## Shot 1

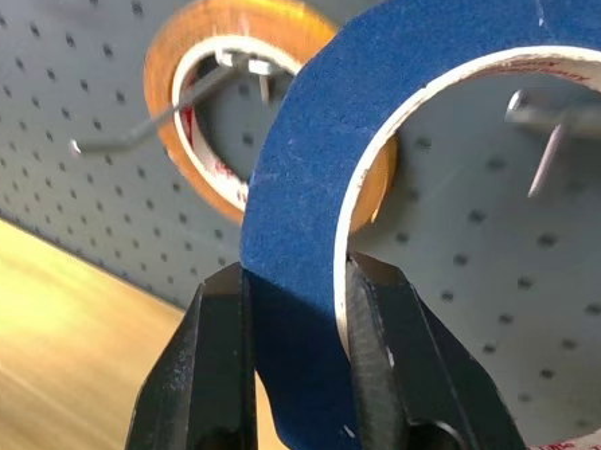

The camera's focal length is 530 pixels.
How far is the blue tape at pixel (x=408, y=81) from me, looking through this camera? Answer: 9.7 centimetres.
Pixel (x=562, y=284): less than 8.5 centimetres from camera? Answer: No.
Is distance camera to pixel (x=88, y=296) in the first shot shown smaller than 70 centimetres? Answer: Yes.
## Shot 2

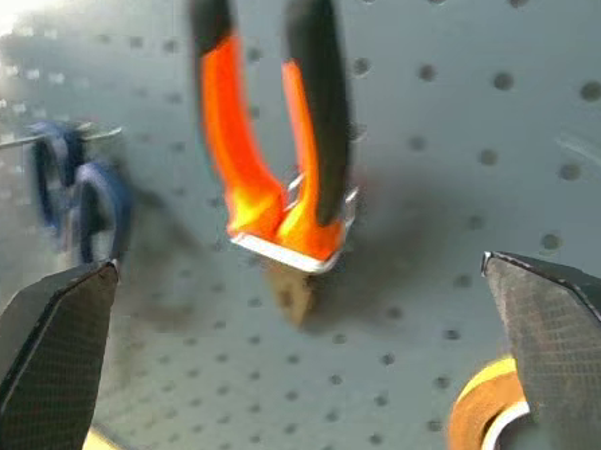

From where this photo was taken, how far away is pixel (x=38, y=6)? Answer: 28.0 centimetres.
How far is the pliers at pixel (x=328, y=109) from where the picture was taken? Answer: 14.5 centimetres.
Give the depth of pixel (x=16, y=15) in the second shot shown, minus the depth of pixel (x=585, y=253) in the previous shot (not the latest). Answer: 10.7 centimetres.
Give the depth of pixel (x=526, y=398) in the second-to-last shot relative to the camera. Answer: 25.6 centimetres.
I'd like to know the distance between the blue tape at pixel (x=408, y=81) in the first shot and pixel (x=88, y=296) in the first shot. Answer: 34.2 centimetres.
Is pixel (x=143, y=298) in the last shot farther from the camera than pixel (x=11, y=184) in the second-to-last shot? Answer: No.
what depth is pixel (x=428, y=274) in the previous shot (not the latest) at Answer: 22.9 centimetres.
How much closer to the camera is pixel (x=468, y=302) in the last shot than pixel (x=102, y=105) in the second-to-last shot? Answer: 5.5 centimetres.
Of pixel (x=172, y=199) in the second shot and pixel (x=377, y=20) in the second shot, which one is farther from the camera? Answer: Pixel (x=172, y=199) in the second shot.
